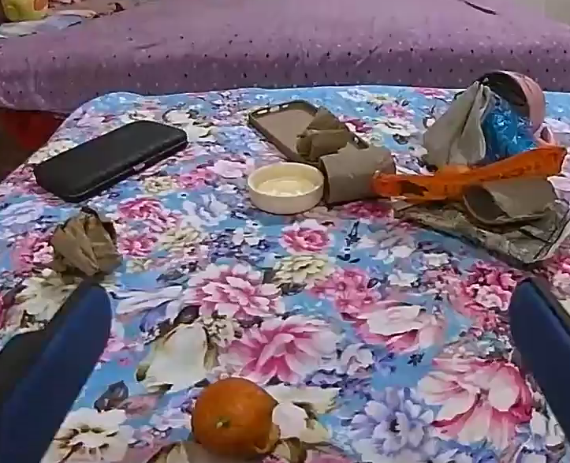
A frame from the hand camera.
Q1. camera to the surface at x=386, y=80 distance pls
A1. Around 109.7 cm

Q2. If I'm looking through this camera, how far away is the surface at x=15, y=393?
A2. Around 7.0 cm

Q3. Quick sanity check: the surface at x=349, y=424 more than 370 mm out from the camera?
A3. No

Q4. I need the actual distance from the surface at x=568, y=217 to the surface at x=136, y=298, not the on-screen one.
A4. Around 30.5 cm

